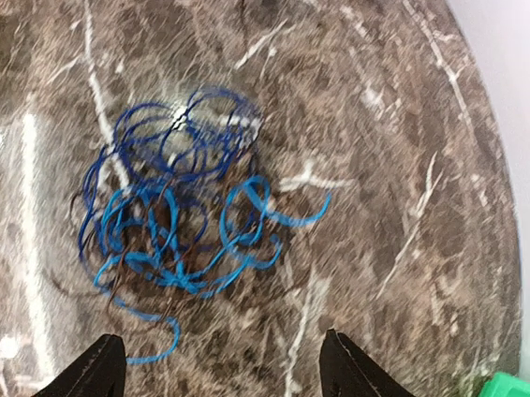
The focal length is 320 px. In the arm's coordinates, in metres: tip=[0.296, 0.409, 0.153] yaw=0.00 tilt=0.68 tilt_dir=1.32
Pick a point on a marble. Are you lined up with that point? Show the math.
Marble: at (362, 79)
Where the gripper would land if lowered straight down: (186, 298)
Offset right in the image ≈ 0.173 m
Offset up in the image ≈ 0.201 m
Image right, in the arm's axes = (cos(yaw), sin(yaw)) = (cos(0.00), sin(0.00)) = (1.000, 0.000)
Image up, in the arm's axes = (-sin(yaw), cos(yaw)) = (0.000, 1.000)
Move = offset right * image right + offset up * image up = 0.173 * (1.000, 0.000) + 0.201 * (0.000, 1.000) = (0.173, 0.201) m
New position = tip + move = (0.296, 0.409) + (0.173, 0.201) = (0.469, 0.610) m
Distance to move = sqrt(0.173^2 + 0.201^2) = 0.265 m
Lined up (within 0.02 m)? 0.265 >= 0.02, so no
